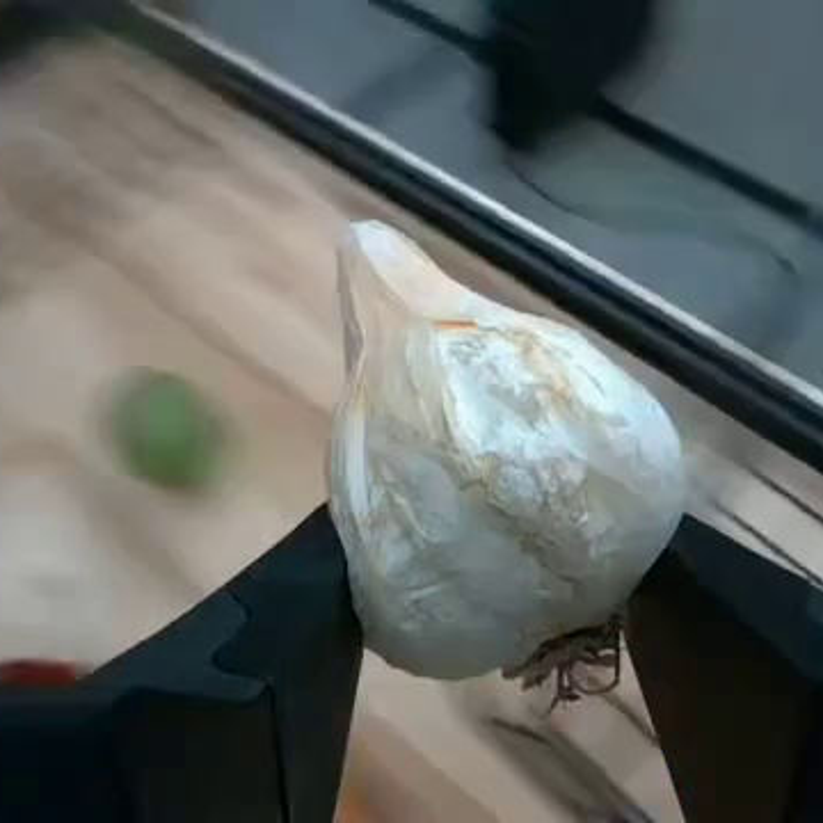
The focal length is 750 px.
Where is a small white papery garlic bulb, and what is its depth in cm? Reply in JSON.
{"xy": [510, 460], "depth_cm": 7.5}
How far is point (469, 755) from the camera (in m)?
0.291
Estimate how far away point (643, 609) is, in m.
0.092
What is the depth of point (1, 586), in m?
0.332
